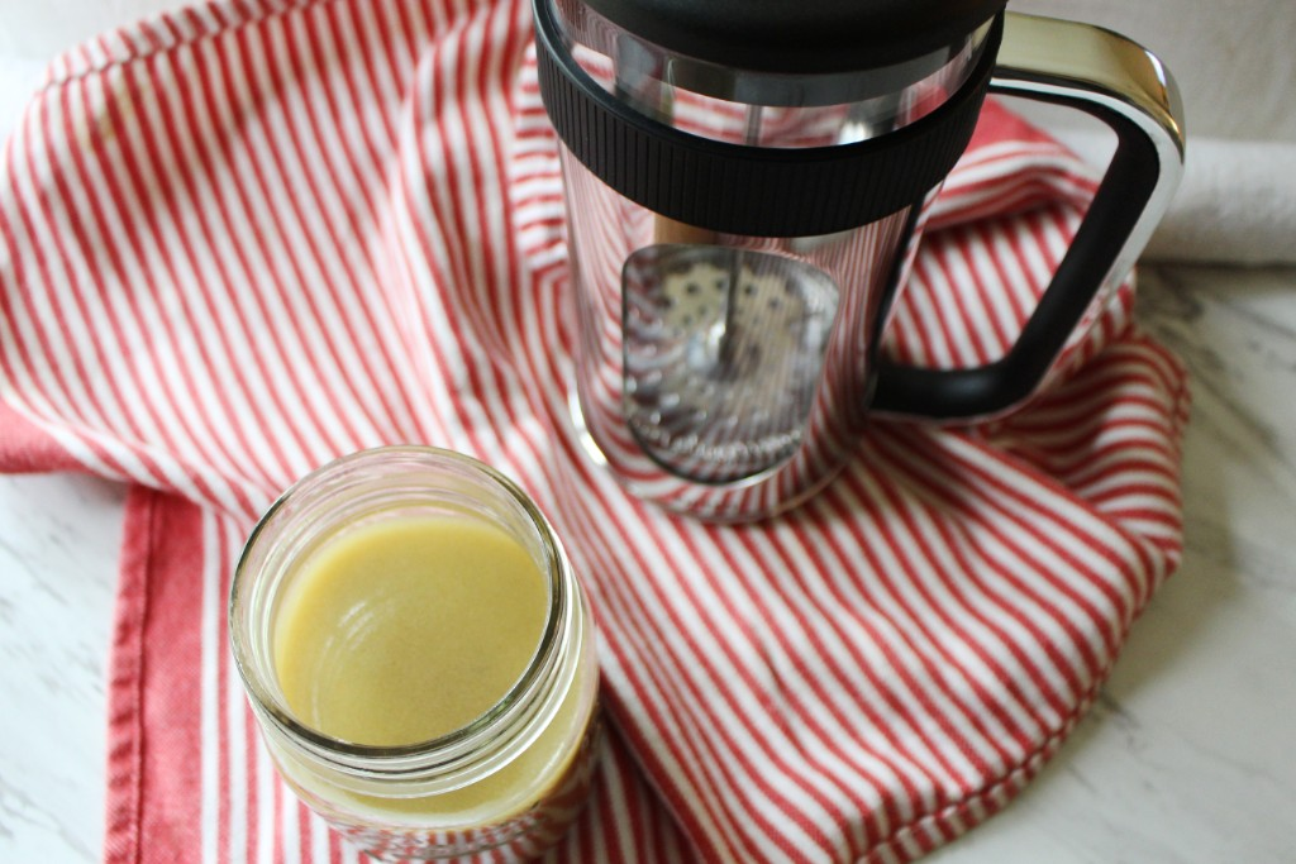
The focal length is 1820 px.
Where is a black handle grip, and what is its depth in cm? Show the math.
Position in the image: (1097, 232)
Opposite edges: (970, 419), (1140, 49)
Apparent size = sqrt((1140 - 970)^2 + (419 - 49)^2) = 407 px
Actual size ≈ 11.0 cm
Depth = focal length * actual size / apparent size = 1820 * 11.0 / 407 = 49.2 cm
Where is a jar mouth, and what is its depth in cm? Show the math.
Position in the image: (301, 543)
Opposite edges: (267, 509), (532, 735)
Apparent size = sqrt((532 - 267)^2 + (735 - 509)^2) = 348 px
Actual size ≈ 8.5 cm
Depth = focal length * actual size / apparent size = 1820 * 8.5 / 348 = 44.5 cm
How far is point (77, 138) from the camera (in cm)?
59.2
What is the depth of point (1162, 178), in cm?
47.8
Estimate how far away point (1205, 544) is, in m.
0.57
